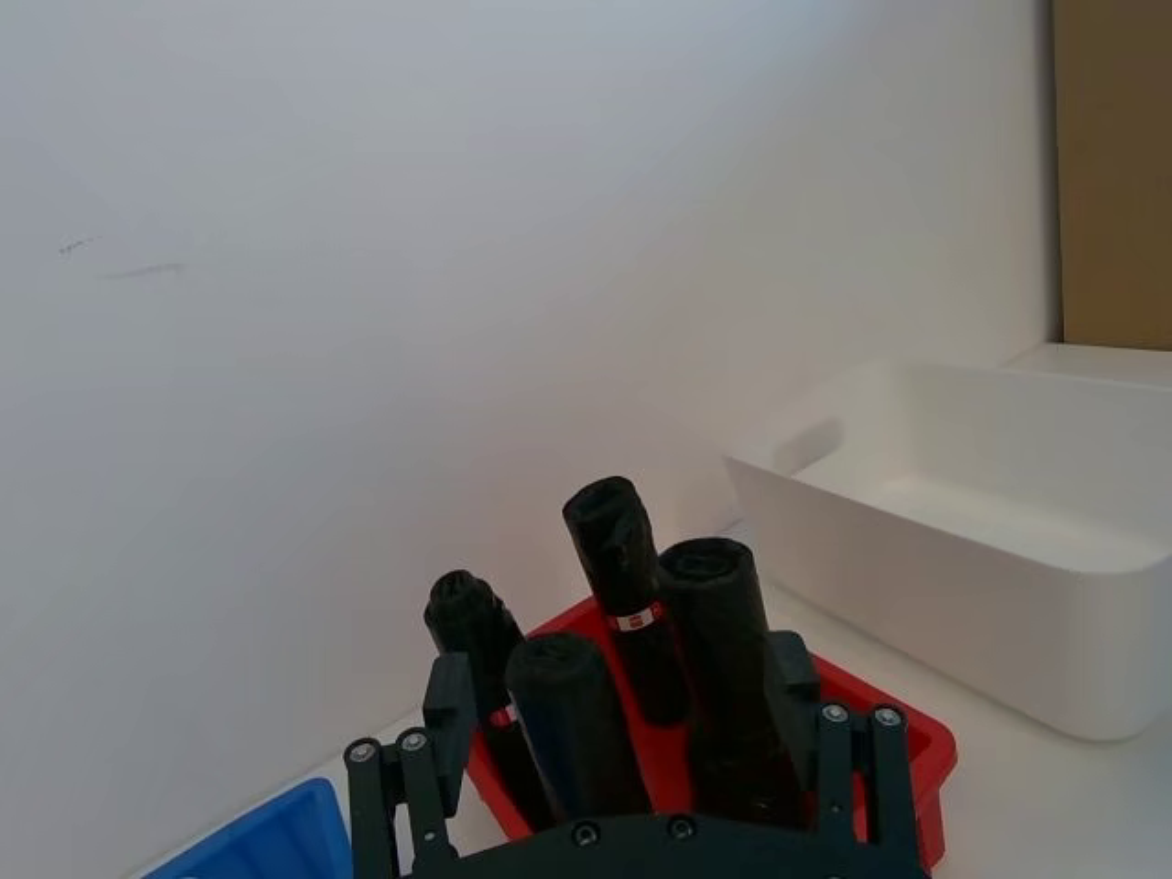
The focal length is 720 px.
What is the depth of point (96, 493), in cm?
41.7
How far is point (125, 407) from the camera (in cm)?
41.7
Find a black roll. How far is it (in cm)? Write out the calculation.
Pixel: (559, 678)
Opposite edges: (532, 746), (621, 713)
Size in the image = √((621 − 532)² + (746 − 713)²) = 95 px
Actual size ≈ 3.7 cm
Distance = focal length × actual size / size in the image = 720 × 3.7 / 95 = 28.0 cm
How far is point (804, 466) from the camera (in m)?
0.597
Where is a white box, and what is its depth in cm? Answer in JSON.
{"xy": [975, 513], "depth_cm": 56.2}
